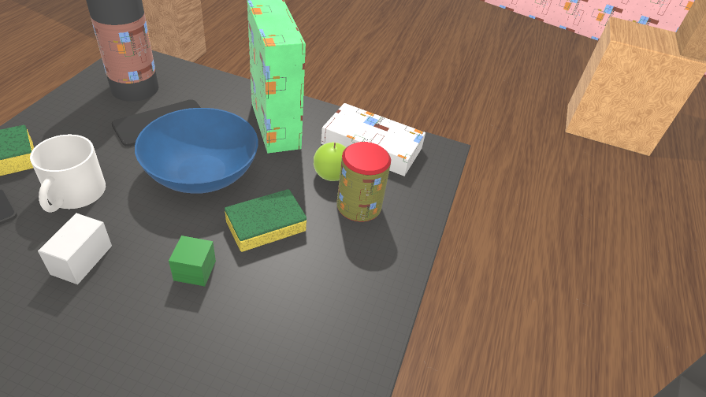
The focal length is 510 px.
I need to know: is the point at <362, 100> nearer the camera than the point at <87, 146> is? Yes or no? no
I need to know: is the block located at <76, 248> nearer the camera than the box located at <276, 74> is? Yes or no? yes
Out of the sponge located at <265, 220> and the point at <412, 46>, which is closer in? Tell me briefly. The sponge located at <265, 220> is nearer.
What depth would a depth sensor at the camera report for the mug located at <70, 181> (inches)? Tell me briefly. Looks like 29.3 inches.
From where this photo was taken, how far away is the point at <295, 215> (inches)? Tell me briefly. I'd estimate 30.5 inches.
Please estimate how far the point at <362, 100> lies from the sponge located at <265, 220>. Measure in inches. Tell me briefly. They're about 57.4 inches apart.
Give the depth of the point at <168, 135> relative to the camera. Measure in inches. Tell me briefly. That's 34.3 inches.
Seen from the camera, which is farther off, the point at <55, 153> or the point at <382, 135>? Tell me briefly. The point at <382, 135> sits farther back.
